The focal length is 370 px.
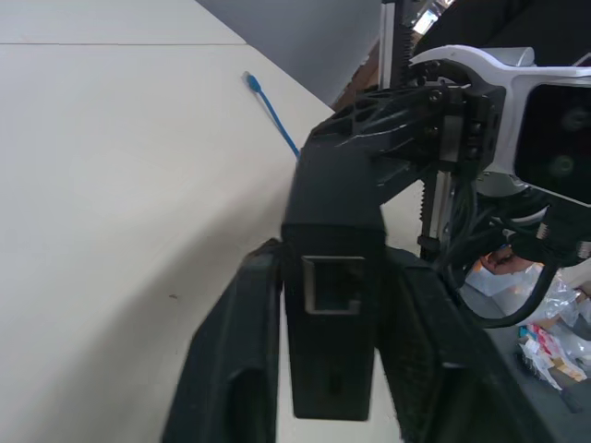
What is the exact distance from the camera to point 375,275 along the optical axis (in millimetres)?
75

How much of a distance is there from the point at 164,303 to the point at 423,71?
174 mm

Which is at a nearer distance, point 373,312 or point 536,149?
point 373,312

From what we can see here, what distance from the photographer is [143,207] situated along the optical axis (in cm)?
23.2

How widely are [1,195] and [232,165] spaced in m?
0.175

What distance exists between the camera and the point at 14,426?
0.422 ft

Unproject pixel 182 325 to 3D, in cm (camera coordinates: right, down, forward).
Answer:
(-6.0, 5.4, 19.2)

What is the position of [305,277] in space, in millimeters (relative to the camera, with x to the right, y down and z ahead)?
(2, 11, 77)

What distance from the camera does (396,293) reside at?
0.245 ft

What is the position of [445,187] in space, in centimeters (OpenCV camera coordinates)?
(6.7, -1.6, 16.2)

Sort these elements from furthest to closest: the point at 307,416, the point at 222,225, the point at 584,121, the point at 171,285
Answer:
the point at 222,225, the point at 171,285, the point at 584,121, the point at 307,416

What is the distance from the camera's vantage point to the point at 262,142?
1.295ft

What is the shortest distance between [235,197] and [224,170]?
0.033 meters

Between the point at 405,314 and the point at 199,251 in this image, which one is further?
the point at 199,251

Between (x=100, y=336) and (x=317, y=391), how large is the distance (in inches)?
4.72

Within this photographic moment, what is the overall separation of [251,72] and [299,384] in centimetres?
50.2

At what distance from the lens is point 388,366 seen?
0.078 meters

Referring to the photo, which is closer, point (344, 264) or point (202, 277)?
point (344, 264)

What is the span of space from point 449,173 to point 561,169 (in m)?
0.040

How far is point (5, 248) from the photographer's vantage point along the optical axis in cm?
16.7

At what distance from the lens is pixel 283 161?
0.395m

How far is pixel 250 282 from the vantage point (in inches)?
2.88

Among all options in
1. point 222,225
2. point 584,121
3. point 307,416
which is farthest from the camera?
point 222,225
